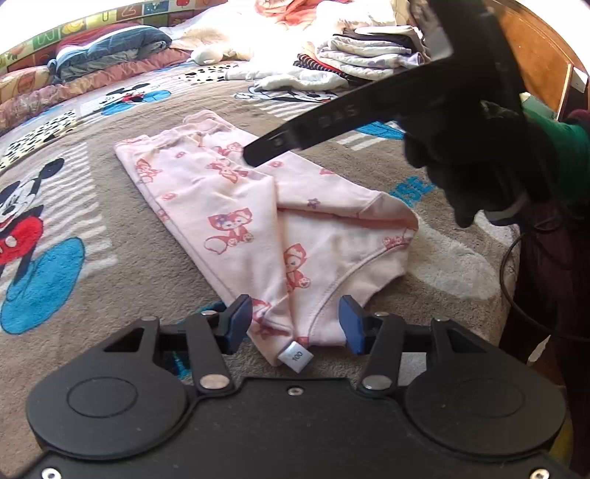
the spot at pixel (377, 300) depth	18.3cm
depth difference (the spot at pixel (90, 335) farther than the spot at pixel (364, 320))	3.3cm
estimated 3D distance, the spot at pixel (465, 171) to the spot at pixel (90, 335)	26.4cm
